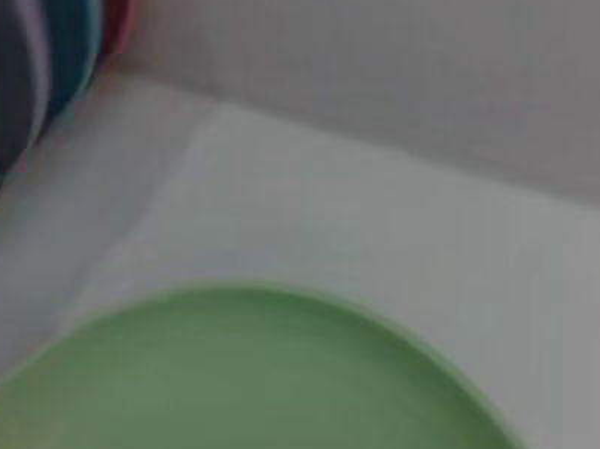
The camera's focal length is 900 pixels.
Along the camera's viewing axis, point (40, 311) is 37 centimeters out.
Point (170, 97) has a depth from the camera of 45 centimeters.
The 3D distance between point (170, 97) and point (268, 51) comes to 7 centimeters.
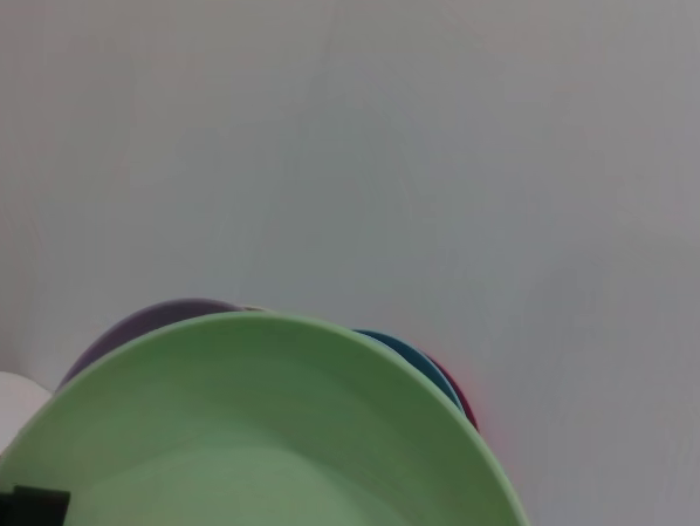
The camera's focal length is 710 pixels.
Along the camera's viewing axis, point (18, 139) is 82 centimeters out.
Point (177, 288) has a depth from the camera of 69 centimeters.
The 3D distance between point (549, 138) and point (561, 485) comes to 25 centimeters.
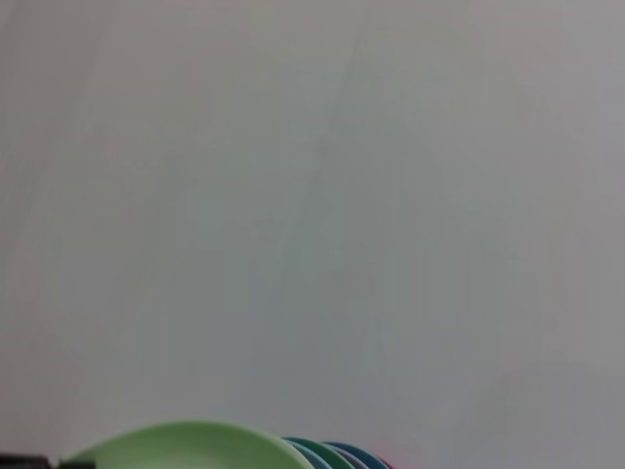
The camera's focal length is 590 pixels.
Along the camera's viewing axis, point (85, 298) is 83 centimeters out.
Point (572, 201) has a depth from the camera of 59 centimeters.
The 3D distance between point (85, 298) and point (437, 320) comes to 50 centimeters.
